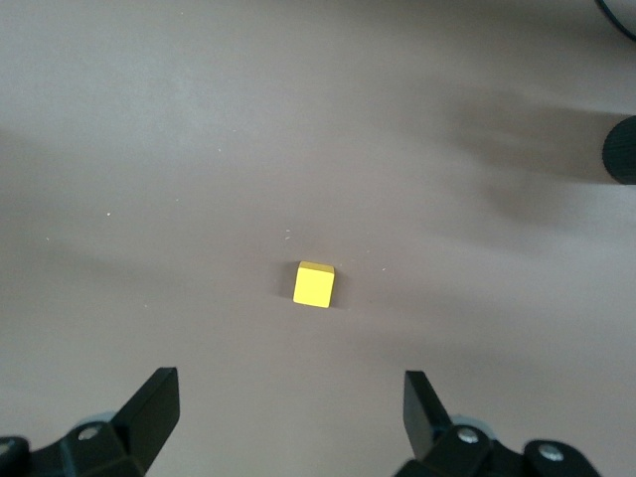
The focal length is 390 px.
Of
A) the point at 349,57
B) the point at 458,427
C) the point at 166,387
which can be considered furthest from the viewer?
the point at 349,57

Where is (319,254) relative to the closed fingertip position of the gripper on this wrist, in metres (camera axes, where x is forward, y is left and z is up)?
(0.398, -0.009, 0.038)

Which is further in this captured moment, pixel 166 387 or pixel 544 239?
pixel 544 239

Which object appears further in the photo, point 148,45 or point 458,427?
point 148,45

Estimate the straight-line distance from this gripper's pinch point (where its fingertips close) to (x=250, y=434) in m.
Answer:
0.517

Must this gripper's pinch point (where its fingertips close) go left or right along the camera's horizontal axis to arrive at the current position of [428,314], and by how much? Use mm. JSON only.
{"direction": "right", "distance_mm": 172}

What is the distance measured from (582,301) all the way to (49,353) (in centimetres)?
81.6

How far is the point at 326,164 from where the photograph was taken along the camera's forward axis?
543 millimetres

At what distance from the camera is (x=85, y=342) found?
0.589m

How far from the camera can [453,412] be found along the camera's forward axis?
59.3 cm

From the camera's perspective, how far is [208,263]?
567 mm

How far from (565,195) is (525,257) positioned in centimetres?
10.4

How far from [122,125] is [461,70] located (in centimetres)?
47.8

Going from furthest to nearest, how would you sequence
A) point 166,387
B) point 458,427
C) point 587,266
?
point 587,266 → point 166,387 → point 458,427

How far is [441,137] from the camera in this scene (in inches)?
21.03

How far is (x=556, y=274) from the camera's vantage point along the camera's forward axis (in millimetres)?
559

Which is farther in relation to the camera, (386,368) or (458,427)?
(386,368)

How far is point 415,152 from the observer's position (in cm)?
53.8

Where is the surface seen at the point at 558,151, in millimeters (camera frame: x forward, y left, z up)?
(534, -334, 124)

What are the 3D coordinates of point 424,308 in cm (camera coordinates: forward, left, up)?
(57.0, -15.5, -10.2)

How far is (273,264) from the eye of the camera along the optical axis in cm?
56.6

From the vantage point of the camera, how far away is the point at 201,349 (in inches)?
23.11

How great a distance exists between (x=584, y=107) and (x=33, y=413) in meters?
0.947

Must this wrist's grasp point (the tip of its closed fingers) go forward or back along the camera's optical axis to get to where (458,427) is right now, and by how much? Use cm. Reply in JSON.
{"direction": "back", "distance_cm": 5.6}

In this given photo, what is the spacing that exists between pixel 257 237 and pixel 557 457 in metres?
0.494

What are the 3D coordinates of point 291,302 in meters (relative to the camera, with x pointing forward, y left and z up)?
(0.574, 0.043, -0.093)

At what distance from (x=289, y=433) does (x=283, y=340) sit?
15.6cm
